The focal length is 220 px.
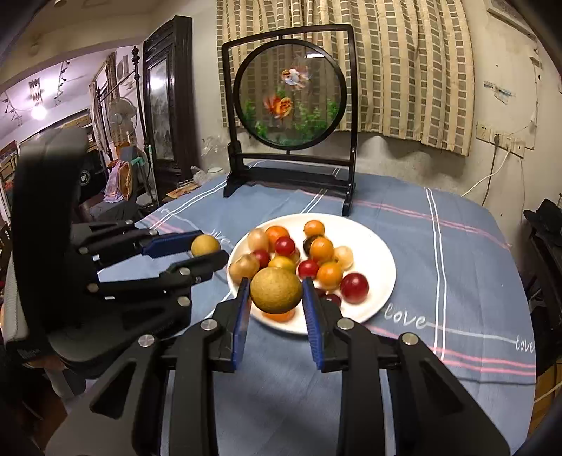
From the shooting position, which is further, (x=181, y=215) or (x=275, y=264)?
(x=181, y=215)

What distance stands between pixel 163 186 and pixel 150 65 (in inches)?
45.86

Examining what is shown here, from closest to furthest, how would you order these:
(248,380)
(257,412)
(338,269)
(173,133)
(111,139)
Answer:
(257,412), (248,380), (338,269), (173,133), (111,139)

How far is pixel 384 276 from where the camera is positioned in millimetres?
284

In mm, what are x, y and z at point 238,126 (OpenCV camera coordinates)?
(-269, -697, 1334)

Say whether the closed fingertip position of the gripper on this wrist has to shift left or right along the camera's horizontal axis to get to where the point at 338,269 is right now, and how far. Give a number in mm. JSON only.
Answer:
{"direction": "right", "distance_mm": 82}

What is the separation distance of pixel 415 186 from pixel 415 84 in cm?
57.6

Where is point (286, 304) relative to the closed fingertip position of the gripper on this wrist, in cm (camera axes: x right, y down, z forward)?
(0.3, 0.3, -2.2)

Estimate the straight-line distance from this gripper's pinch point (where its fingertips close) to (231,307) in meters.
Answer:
0.044

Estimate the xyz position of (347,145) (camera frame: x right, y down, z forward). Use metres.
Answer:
(0.361, -0.435, 1.023)

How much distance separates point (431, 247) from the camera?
336 mm

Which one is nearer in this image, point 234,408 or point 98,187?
point 234,408

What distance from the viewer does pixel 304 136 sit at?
498 mm

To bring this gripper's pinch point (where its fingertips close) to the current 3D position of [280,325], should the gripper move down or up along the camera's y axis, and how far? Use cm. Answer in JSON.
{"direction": "down", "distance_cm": 7.3}

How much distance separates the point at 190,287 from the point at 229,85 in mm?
576

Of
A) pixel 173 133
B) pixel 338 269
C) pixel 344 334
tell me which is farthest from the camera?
pixel 173 133

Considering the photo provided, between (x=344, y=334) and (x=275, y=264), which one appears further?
(x=275, y=264)

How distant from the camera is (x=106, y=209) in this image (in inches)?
58.07

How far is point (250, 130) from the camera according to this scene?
542 millimetres

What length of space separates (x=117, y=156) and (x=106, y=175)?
63.86 inches

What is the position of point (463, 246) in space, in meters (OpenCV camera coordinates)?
(0.376, 0.035, 0.318)

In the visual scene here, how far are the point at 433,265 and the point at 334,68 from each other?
449 mm

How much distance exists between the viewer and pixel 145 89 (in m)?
1.346

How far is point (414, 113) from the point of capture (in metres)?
0.737

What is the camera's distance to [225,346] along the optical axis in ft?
0.225

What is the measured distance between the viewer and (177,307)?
0.321 feet

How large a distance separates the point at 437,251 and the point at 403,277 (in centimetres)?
10.8
